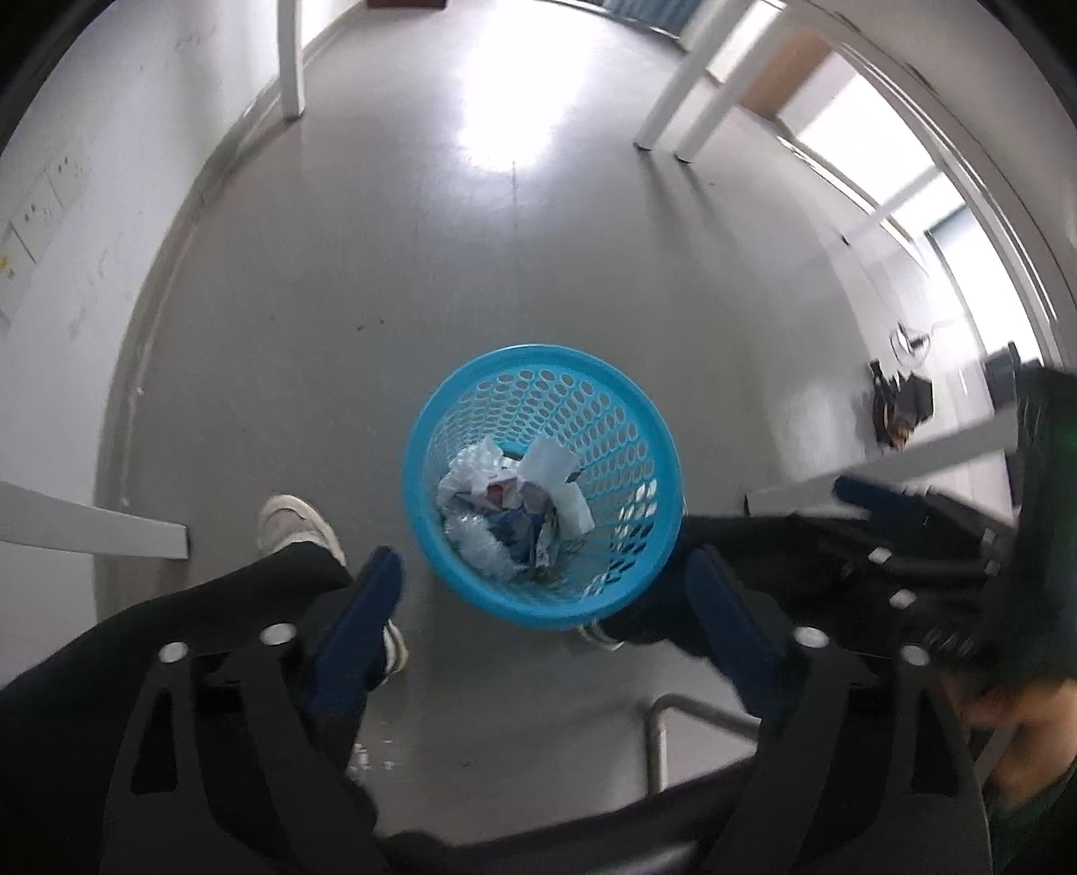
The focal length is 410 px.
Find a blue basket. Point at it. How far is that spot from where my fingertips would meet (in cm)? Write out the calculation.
Where the fingertips would meet: pixel (542, 554), depth ≈ 13.1 cm
Blue basket: pixel (517, 393), depth ≈ 45.5 cm
Forward = object depth - fingertip depth = 45.5 - 13.1 = 32.4 cm
Right of the fingertips ≈ -2.8 cm
Down from the fingertips ≈ -9.3 cm
Total distance = √(forward² + right² + down²) = √(32.4² + (-2.8)² + (-9.3)²) = 33.8 cm
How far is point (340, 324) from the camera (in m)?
0.585
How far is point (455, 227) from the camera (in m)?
0.699
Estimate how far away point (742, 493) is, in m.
0.724
